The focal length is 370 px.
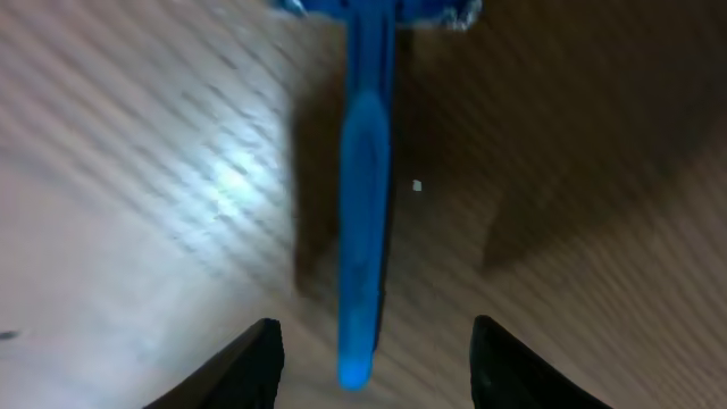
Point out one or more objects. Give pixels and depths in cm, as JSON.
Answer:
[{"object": "razor", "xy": [366, 205], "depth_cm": 9.1}]

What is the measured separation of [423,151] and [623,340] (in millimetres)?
95

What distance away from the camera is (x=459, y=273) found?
108mm

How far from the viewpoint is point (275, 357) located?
9.2 cm

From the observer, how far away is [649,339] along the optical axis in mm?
120

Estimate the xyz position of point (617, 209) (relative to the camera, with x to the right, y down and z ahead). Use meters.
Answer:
(0.069, 0.001, 0.100)

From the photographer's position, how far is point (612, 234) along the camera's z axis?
0.340ft

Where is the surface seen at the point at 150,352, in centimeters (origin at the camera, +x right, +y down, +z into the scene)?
(-7.0, 4.8, 11.9)

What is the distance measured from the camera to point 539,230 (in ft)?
0.336

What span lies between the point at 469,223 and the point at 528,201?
0.054 ft

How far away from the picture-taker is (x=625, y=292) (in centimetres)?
11.2

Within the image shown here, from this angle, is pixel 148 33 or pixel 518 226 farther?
pixel 518 226

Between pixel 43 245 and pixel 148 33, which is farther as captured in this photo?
pixel 43 245

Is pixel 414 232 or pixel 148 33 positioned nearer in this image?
pixel 148 33

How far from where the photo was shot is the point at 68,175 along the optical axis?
94 millimetres

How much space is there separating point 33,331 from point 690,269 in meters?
0.203

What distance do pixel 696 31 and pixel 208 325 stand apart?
0.489 feet

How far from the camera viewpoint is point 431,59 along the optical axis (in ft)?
0.274
